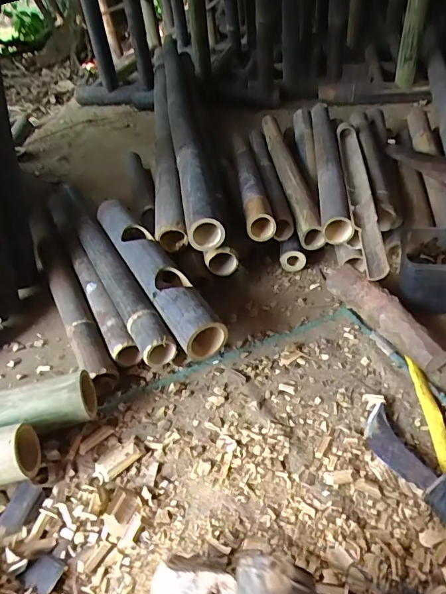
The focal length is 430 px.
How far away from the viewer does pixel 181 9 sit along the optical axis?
85.98 inches

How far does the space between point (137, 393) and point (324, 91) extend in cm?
142.8

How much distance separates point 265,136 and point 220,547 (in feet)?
3.63

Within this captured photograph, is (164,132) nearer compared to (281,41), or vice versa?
(164,132)

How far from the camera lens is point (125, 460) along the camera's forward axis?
61.4cm

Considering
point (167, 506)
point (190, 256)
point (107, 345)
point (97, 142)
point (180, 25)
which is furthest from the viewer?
point (180, 25)

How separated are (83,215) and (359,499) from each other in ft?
2.52

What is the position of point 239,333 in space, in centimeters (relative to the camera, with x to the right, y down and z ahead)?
(3.2, 6.9, 79.7)

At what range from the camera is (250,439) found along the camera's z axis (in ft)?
2.05

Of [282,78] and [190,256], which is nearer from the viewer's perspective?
[190,256]

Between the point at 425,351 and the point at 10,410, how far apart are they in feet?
2.04

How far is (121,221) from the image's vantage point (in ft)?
2.93

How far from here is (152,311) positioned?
2.349 ft

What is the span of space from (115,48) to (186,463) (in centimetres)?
215.1

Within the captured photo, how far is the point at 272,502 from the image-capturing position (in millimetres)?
559

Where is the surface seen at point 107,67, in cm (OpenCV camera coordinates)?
(-47.2, -93.6, 173.6)

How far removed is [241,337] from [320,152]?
0.53 meters

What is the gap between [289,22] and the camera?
1.52m

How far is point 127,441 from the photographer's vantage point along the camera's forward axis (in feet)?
2.10

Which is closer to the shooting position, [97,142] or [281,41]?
[97,142]

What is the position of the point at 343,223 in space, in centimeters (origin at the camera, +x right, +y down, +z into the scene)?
(21.8, -13.3, 77.1)

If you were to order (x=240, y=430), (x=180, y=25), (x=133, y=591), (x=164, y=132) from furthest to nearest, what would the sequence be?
(x=180, y=25) → (x=164, y=132) → (x=240, y=430) → (x=133, y=591)

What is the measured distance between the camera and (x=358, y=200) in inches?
32.75
